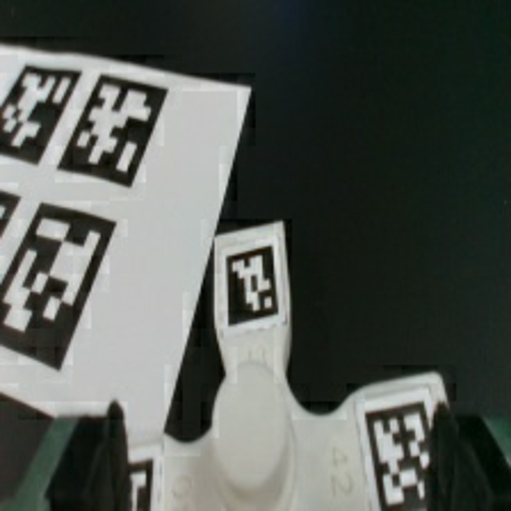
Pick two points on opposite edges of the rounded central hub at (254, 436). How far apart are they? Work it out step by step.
True size ≈ 2.0 cm
Edge pixels: (215, 436), (290, 436)
Apparent size = 290 - 215 = 75 px
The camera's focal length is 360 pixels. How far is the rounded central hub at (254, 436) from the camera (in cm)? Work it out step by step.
Depth = focal length · true size / apparent size = 360 · 2.0 / 75 = 9.6 cm
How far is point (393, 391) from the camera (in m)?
0.125
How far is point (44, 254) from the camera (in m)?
0.180
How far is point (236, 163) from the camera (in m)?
0.192
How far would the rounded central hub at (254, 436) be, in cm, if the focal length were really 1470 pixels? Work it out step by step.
Depth = focal length · true size / apparent size = 1470 · 2.0 / 75 = 39.2 cm
